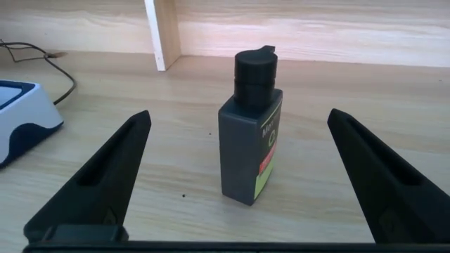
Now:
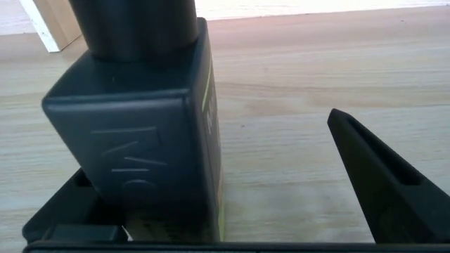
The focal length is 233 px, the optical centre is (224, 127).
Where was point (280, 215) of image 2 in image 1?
[306, 195]
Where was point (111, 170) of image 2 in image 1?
[245, 147]
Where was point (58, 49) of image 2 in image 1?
[164, 69]
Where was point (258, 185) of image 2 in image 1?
[295, 178]
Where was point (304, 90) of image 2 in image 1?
hidden
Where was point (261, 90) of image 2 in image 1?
[306, 121]
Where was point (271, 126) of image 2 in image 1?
[309, 146]
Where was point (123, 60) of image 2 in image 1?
[257, 109]
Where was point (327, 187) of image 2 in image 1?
[338, 187]
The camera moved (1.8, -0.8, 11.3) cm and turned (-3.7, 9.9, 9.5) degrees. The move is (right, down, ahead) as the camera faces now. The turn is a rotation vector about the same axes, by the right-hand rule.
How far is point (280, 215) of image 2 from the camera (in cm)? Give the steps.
Match in image 1: (306, 195)
Lens distortion: small
With the camera's turn undone = (306, 195) rotated by (3.7, -9.9, -9.5) degrees = (270, 166)
Disparity in y = 166 − 215 = -49 px
Pixels from centre = 166 − 127 = 39 px
Depth = (focal length × move down − pixels from centre × move ahead) ÷ disparity = (233 × (-0.8) − 39 × 11.3) ÷ (-49) = (-186.4 − 440.7) ÷ (-49) = -627.1 ÷ (-49) = 12.8 cm
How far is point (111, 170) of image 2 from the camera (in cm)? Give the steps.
Match in image 1: (245, 147)
Lens distortion: small
With the camera's turn undone = (245, 147) rotated by (3.7, -9.9, -9.5) degrees = (207, 132)
Disparity in x = 207 − 111 = 96 px
Pixels from centre = 207 − 224 = -17 px
Depth = (focal length × move right − pixels from centre × move ahead) ÷ disparity = (233 × 1.8 − (-17) × 11.3) ÷ 96 = (419.4 − (-192.1)) ÷ 96 = 611.5 ÷ 96 = 6.4 cm
